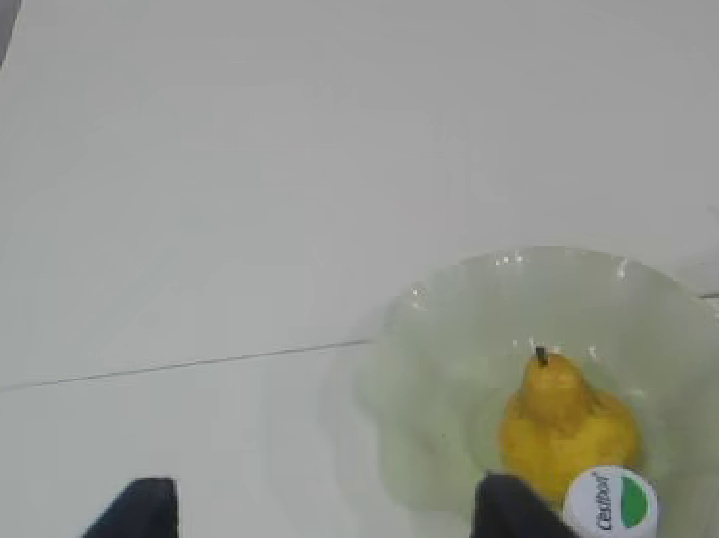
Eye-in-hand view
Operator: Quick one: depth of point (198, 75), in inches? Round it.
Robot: About 35 in from the camera.
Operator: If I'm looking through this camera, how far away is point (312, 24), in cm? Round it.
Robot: Roughly 93 cm from the viewpoint.
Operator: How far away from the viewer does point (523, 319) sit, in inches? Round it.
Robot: The camera is 24 in from point (523, 319).
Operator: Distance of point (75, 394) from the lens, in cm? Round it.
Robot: Somewhere near 63 cm.
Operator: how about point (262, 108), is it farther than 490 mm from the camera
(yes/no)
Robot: Yes
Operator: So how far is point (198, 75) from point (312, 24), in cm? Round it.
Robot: About 13 cm apart.
